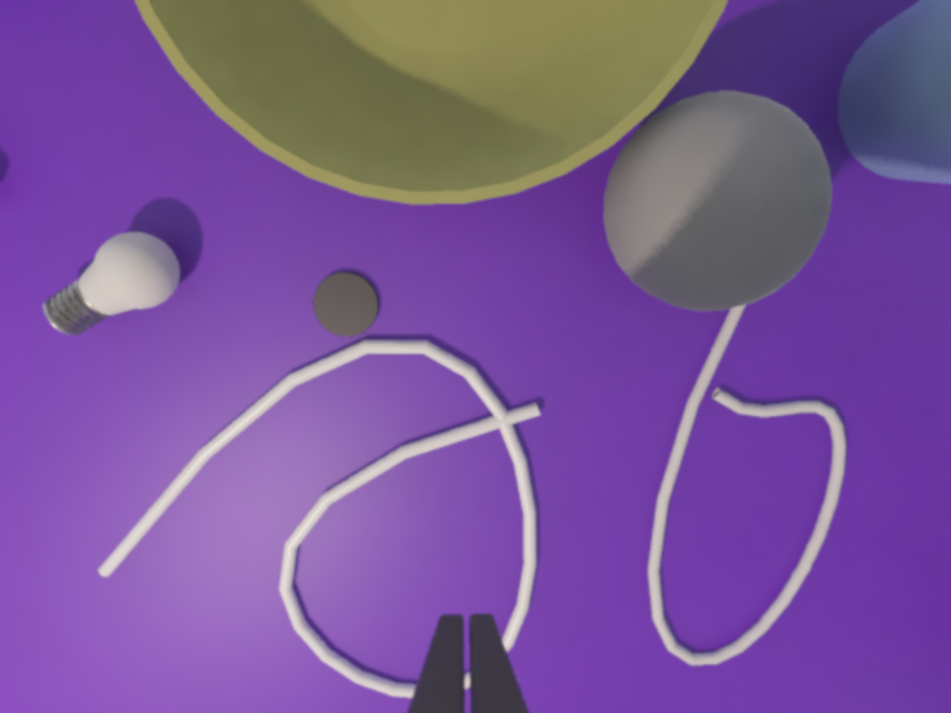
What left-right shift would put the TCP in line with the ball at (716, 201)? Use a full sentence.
Measured left/right from the fingertips, the ball at (716, 201) sits 5.7 cm to the right.
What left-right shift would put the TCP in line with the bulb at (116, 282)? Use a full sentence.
Measured left/right from the fingertips, the bulb at (116, 282) sits 9.9 cm to the left.
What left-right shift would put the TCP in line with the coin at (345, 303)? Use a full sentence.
Measured left/right from the fingertips, the coin at (345, 303) sits 3.8 cm to the left.
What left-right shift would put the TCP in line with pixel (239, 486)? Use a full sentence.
Measured left/right from the fingertips, pixel (239, 486) sits 7.8 cm to the left.
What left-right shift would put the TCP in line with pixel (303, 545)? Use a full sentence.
Measured left/right from the fingertips, pixel (303, 545) sits 5.7 cm to the left.
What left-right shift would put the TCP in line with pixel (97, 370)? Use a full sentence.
Measured left/right from the fingertips, pixel (97, 370) sits 12.2 cm to the left.
